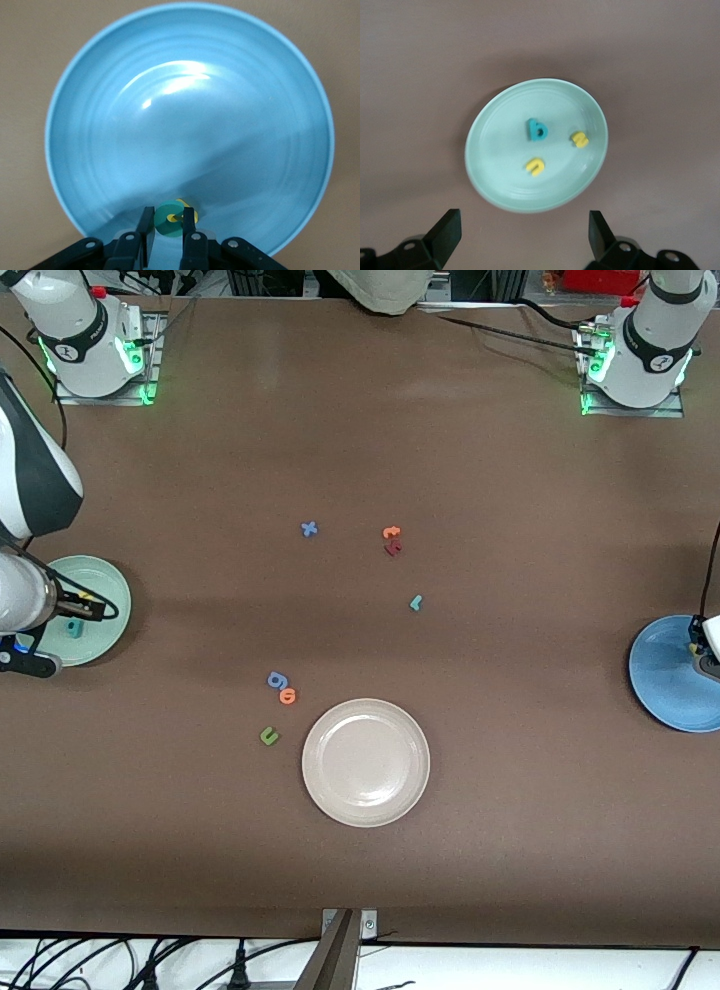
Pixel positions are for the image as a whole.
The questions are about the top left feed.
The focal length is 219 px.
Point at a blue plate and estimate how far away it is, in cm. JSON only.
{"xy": [185, 112], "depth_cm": 16.4}
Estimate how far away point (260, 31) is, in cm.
13.7
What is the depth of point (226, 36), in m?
0.14
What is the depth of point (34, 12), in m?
0.15
